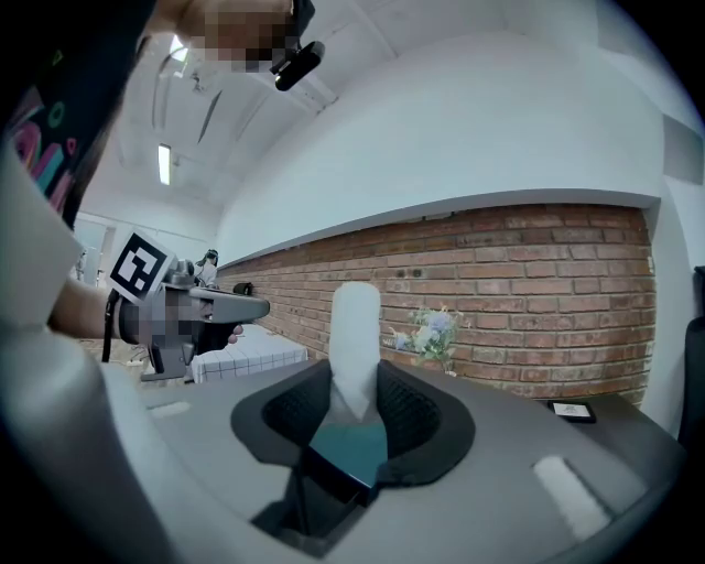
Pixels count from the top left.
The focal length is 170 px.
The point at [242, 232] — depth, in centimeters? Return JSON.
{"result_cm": 169.8}
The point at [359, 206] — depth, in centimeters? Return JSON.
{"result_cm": 67.6}
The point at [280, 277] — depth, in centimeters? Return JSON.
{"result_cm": 123.9}
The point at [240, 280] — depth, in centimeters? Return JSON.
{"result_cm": 187.7}
